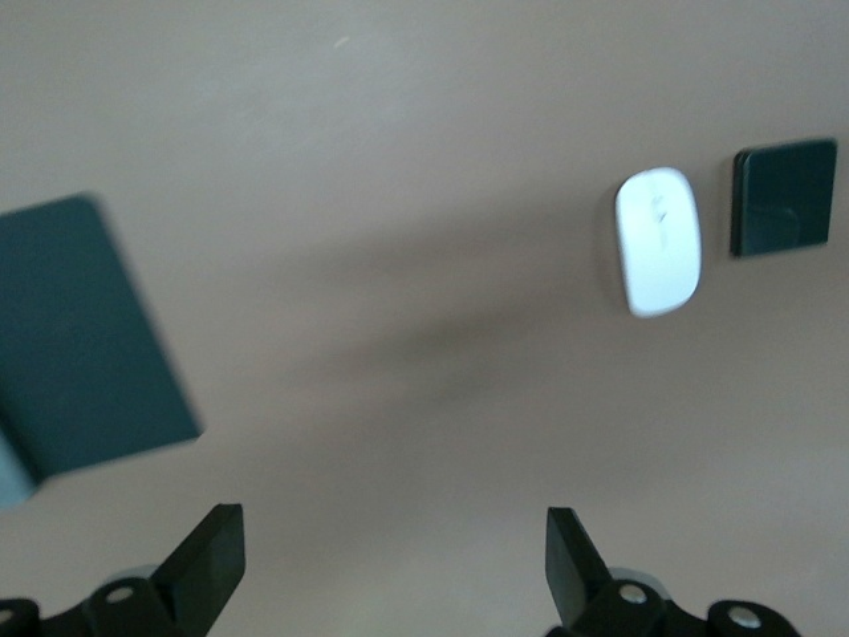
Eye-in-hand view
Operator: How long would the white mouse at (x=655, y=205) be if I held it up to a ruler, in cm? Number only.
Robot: 11.2
